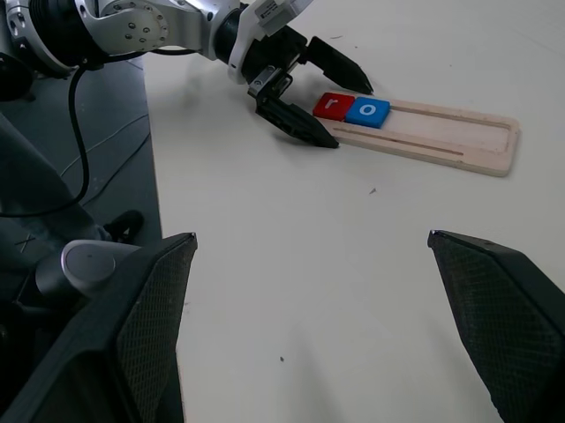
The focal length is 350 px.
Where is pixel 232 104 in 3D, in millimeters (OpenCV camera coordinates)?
(-48, -112, 367)

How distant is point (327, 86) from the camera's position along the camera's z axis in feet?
1.164

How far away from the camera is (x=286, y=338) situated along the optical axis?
0.206 metres

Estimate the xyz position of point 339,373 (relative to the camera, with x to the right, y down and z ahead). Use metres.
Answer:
(0.033, 0.088, 0.187)

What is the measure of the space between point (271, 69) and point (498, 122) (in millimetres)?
189

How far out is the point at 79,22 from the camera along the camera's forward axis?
283 millimetres

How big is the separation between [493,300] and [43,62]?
37.0 cm

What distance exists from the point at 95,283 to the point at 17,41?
25.8 centimetres

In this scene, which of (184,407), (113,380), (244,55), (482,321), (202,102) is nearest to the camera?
(113,380)

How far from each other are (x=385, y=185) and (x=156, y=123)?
255 millimetres

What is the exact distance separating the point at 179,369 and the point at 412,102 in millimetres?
281

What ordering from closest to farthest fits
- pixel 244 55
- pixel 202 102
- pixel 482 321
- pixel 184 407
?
pixel 482 321
pixel 184 407
pixel 244 55
pixel 202 102

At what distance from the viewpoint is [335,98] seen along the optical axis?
1.050ft

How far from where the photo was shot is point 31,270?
40.1 centimetres

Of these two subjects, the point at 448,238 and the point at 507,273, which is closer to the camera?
the point at 507,273

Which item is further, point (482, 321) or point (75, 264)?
point (75, 264)

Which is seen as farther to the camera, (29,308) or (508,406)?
(29,308)

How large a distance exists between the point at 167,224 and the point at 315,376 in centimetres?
16.5

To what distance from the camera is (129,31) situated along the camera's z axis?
295 mm

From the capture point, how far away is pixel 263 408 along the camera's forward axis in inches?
7.29

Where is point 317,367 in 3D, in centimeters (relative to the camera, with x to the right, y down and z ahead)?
(2.2, 8.7, 19.2)

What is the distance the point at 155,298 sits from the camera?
0.233ft

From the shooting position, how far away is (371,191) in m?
0.263
